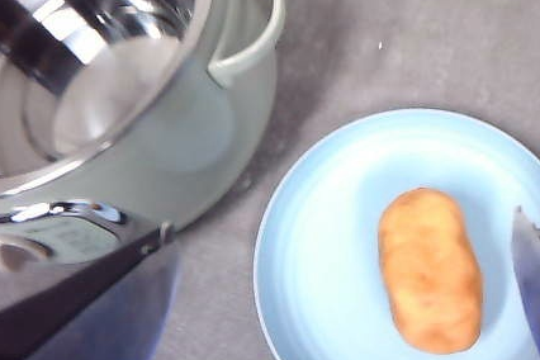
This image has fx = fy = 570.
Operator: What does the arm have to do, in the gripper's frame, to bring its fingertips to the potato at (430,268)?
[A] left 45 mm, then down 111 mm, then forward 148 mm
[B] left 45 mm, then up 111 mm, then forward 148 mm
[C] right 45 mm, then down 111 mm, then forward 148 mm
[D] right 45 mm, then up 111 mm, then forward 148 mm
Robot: [C] right 45 mm, then down 111 mm, then forward 148 mm
